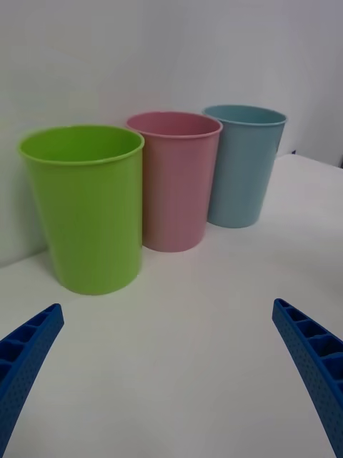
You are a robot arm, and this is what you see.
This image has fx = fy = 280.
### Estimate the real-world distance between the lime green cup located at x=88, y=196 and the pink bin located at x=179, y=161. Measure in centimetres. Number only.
15.5

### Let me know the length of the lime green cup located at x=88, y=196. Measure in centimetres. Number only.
26.0

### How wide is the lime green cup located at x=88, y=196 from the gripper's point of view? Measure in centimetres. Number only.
14.1

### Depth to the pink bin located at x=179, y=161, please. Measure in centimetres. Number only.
42.9

